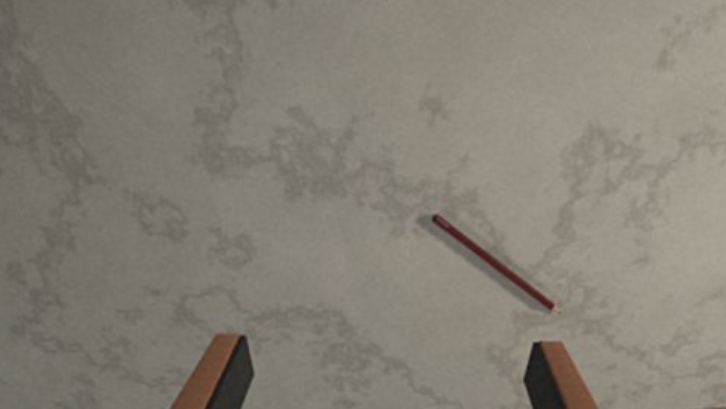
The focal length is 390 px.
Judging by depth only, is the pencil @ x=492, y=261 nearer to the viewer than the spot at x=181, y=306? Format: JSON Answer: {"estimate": true}
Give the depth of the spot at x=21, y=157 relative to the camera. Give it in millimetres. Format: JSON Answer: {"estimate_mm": 330}
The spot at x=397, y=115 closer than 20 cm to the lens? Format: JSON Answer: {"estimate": false}
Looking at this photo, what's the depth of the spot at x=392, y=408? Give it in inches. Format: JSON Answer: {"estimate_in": 15.9}
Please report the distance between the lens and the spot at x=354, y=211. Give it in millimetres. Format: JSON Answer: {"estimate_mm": 313}
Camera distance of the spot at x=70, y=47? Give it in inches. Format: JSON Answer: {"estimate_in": 11.4}
